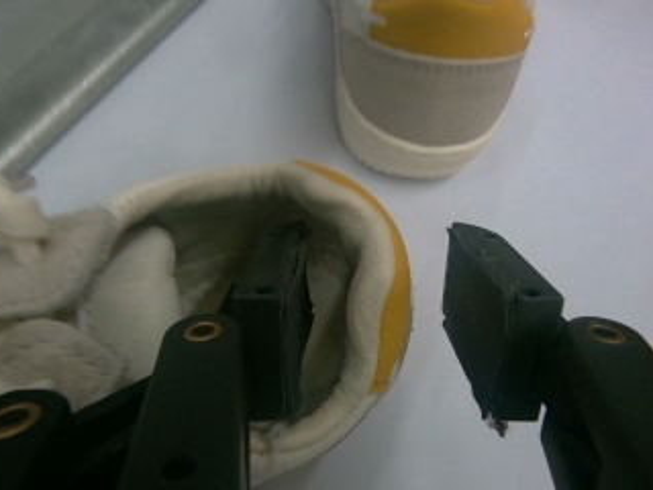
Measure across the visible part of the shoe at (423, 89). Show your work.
True span ≈ 5.7 cm
Endpoints: (337, 89), (511, 89)
Span in the image = 511 - 337 = 174 px
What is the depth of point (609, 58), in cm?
21.0
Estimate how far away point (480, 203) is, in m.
0.167
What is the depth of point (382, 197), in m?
0.163
